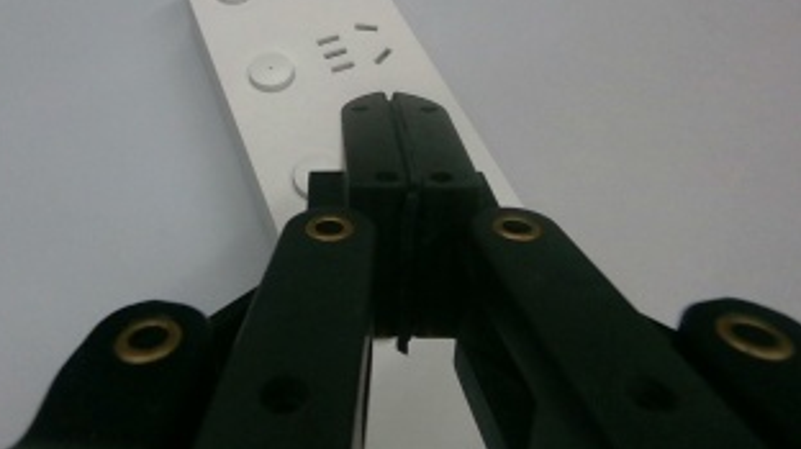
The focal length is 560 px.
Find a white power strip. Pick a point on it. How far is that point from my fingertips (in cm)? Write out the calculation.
Where the fingertips would meet: at (399, 176), depth ≈ 11.2 cm
White power strip: at (314, 44), depth ≈ 19.0 cm
Ahead = object depth - fingertip depth = 19.0 - 11.2 = 7.8 cm
Right of the fingertips ≈ -2.2 cm
Down from the fingertips ≈ -4.4 cm
Distance = √(ahead² + right² + down²) = √(7.8² + (-2.2)² + (-4.4)²) = 9.2 cm
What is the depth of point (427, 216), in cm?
8.6
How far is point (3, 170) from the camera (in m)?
0.198
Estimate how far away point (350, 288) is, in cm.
6.6
